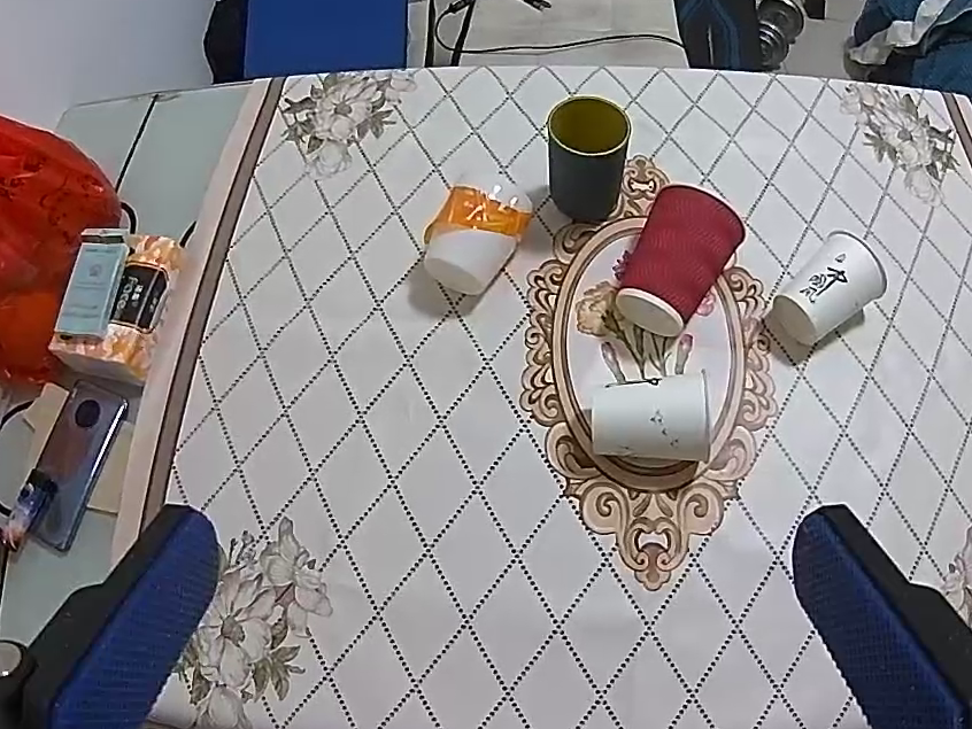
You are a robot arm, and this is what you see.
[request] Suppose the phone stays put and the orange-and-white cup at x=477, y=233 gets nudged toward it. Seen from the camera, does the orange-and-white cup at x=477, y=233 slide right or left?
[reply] Left
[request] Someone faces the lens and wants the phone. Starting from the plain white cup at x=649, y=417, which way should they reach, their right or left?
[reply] Right
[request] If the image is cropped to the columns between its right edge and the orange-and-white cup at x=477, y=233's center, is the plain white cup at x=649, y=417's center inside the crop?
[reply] Yes
